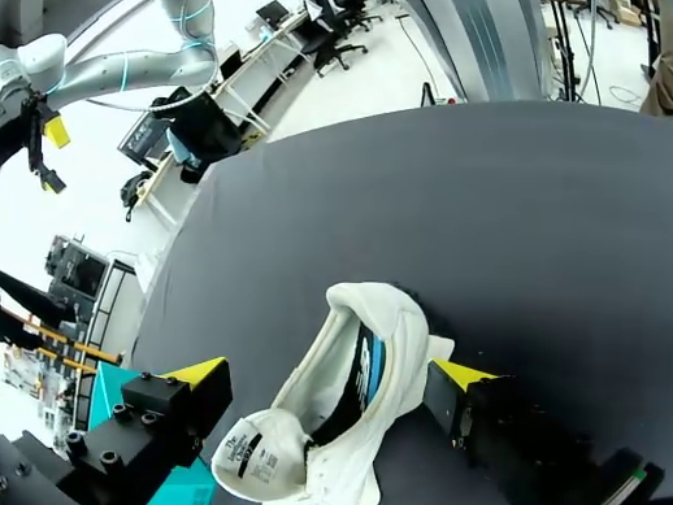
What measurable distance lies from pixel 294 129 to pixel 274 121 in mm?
579

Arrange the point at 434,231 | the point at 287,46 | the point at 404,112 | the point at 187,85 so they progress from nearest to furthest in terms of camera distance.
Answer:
the point at 434,231 < the point at 404,112 < the point at 187,85 < the point at 287,46

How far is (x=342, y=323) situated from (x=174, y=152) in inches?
85.09

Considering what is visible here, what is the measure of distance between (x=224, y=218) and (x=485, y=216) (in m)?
0.535

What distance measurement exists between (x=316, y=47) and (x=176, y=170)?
210.6cm

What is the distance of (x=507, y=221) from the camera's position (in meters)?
0.241

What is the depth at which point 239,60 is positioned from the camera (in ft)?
7.953

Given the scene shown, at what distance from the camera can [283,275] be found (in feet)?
1.269

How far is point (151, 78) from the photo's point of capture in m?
0.401

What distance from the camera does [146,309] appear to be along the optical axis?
2.230 ft

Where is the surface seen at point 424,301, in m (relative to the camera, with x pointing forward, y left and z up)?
(0.257, -0.086, -0.048)

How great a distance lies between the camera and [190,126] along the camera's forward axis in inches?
66.49

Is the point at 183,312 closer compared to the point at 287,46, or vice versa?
the point at 183,312

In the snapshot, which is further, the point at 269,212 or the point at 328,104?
the point at 328,104

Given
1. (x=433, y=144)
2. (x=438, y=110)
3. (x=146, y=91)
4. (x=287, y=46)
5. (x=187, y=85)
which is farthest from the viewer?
(x=287, y=46)

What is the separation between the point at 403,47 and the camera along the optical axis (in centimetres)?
214.9

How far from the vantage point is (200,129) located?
5.818ft

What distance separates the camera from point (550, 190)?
0.731 feet

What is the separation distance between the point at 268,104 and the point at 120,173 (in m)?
2.119

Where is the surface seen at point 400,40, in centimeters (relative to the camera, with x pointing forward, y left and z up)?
(227.2, -71.4, 230.6)

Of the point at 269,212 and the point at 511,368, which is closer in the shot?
the point at 511,368

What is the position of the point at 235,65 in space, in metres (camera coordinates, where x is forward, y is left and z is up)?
(2.408, 1.109, 2.113)

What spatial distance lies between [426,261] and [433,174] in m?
0.119
